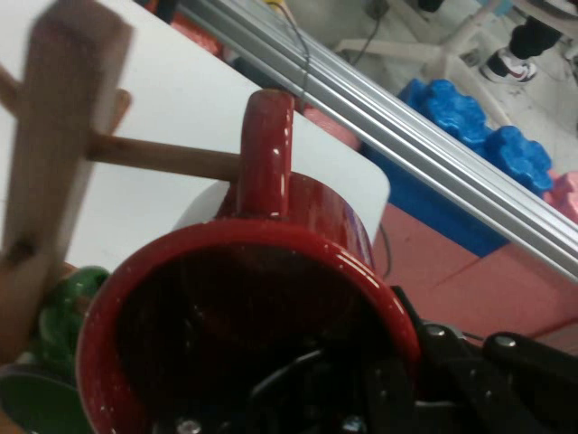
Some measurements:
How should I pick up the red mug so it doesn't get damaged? Gently, with a firm grip on its handle.
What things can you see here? Red mug, green mug, wooden stand, metal rail, blue objects, a shoe.
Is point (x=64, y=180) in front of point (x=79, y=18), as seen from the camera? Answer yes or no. no
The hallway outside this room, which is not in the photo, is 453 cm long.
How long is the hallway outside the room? The hallway is 453 cm long.
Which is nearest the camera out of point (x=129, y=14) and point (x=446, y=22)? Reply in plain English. Point (x=129, y=14) is closer.
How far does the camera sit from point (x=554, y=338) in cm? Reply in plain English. Approximately 113.6 cm.
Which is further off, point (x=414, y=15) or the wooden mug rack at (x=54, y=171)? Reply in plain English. That would be point (x=414, y=15).
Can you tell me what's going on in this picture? A close-up from a gripper's camera shows a shiny red mug by a wooden stand with pegs on a white surface, with a green mug nearby and a metal rail and blue objects behind.
